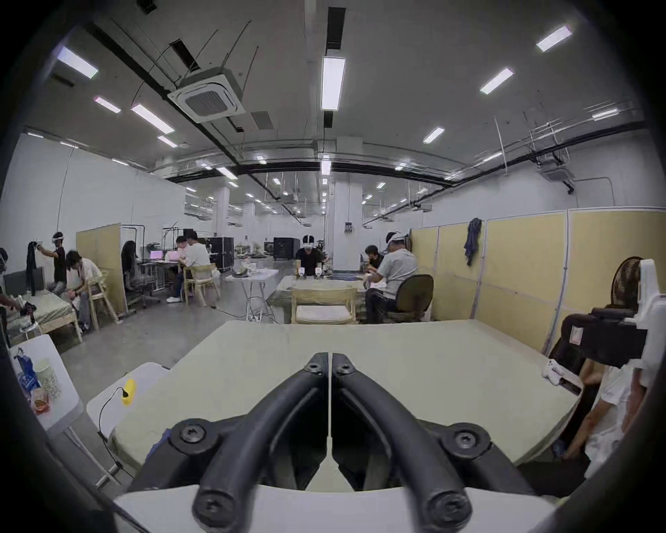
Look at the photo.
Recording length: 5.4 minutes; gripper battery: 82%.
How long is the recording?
The recording is 5.4 minutes long.
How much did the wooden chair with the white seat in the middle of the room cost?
The photo can't show what the chair cost, so I can't tell.
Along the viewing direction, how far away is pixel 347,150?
6.33 meters.
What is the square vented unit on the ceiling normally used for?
It is an air conditioning unit, normally used for cooling or heating the room's air.
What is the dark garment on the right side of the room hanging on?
The dark garment is hanging on the yellow partition panels.
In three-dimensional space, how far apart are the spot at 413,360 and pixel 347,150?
7.22 meters.
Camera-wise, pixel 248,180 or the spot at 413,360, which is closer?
The spot at 413,360.
